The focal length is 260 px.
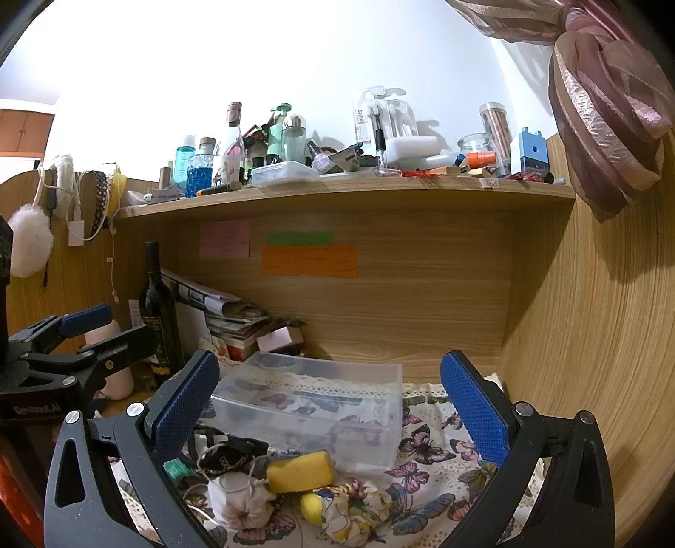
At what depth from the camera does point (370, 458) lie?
0.812ft

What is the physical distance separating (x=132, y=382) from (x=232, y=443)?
336 mm

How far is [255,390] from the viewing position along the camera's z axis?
408 mm

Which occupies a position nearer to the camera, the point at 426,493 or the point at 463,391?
the point at 463,391

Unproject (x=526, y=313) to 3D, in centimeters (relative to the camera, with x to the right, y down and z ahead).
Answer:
(31.6, 6.3, 35.3)

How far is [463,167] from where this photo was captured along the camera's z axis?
0.832 ft

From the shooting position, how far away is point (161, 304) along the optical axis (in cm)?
36.8

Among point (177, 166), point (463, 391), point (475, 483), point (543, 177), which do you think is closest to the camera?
point (463, 391)

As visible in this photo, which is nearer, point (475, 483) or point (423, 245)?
point (475, 483)

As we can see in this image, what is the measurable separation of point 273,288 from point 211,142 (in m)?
0.31

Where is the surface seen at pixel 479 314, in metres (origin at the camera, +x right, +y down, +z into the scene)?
(0.272, 0.075, 0.445)

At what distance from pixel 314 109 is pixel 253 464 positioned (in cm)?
60.5

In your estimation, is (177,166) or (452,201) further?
(177,166)

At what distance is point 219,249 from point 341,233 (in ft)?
0.91

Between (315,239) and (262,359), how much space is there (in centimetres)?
24.2

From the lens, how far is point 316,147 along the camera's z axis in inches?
15.84

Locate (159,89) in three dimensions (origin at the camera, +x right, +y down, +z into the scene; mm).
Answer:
(-560, -594, 531)

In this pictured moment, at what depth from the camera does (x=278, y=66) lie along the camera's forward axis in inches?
18.54

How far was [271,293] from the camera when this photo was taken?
0.53 m

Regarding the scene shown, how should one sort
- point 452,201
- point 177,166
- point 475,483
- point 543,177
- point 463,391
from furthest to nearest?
1. point 177,166
2. point 452,201
3. point 543,177
4. point 475,483
5. point 463,391

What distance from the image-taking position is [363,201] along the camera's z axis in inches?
13.67

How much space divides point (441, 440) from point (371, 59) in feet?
2.41

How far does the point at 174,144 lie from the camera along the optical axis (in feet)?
1.77
